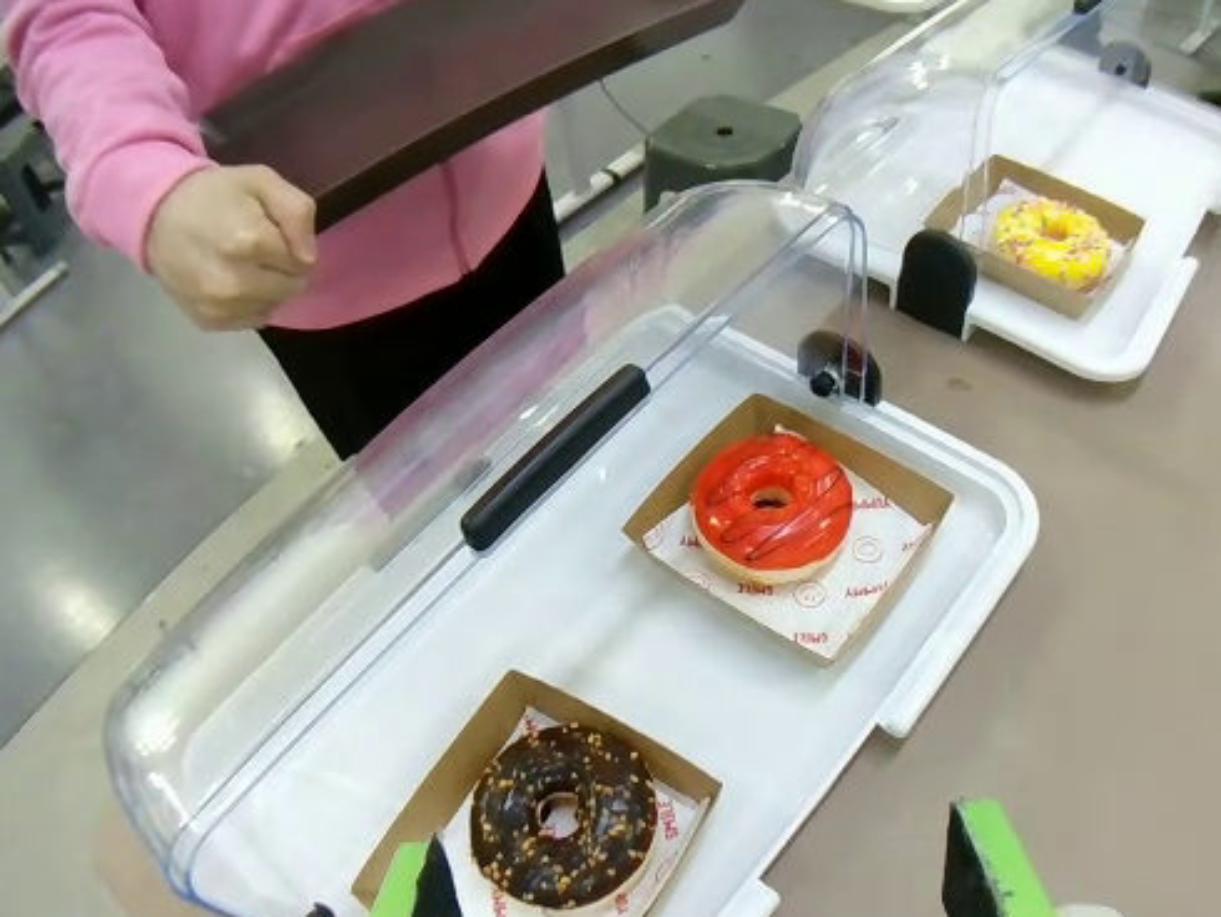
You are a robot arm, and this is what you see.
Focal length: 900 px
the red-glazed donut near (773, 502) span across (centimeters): 8.8
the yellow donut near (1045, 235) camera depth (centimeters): 61.2
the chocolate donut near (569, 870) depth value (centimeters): 40.3
